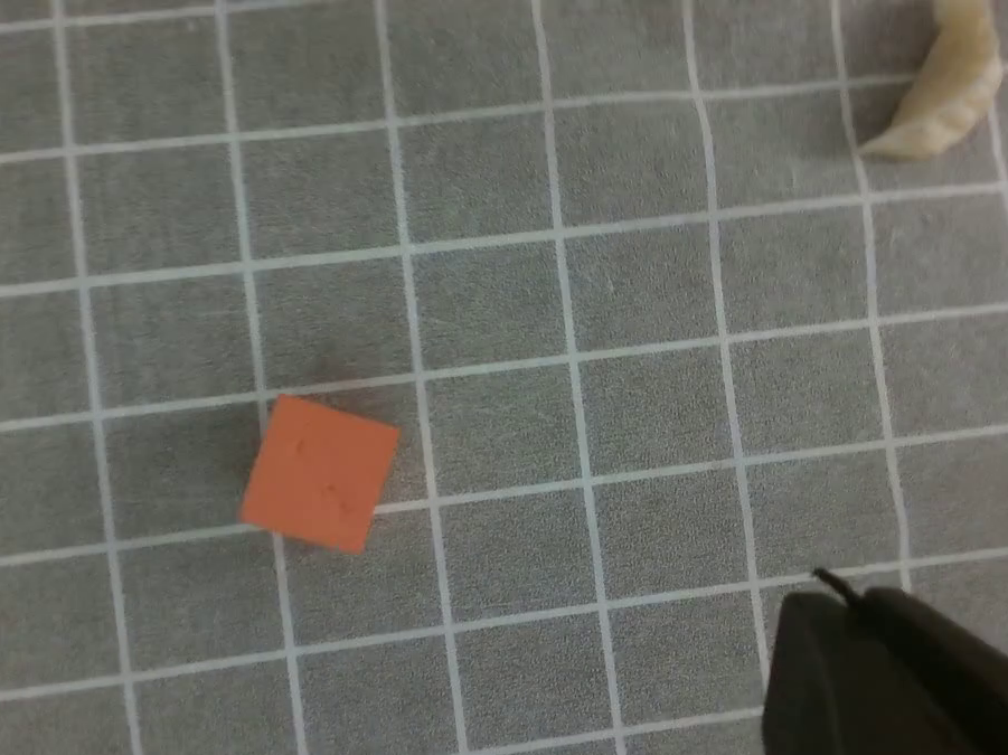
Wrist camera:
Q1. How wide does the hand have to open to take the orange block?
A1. 3.6 cm.

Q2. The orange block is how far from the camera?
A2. 27.7 cm.

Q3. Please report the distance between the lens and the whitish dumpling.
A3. 31.7 cm.

